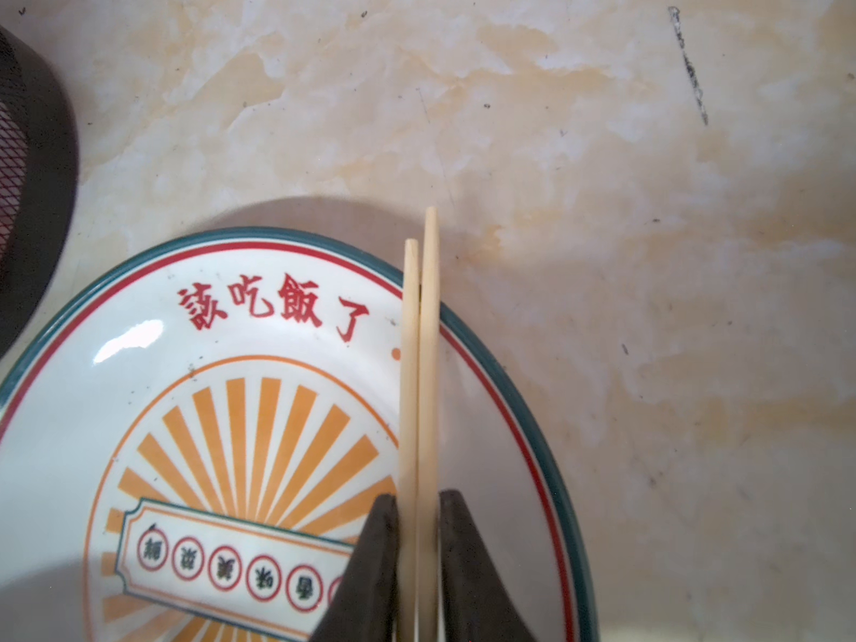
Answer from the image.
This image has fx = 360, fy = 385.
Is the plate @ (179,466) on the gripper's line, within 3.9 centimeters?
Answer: no
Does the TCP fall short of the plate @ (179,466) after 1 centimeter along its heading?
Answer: yes
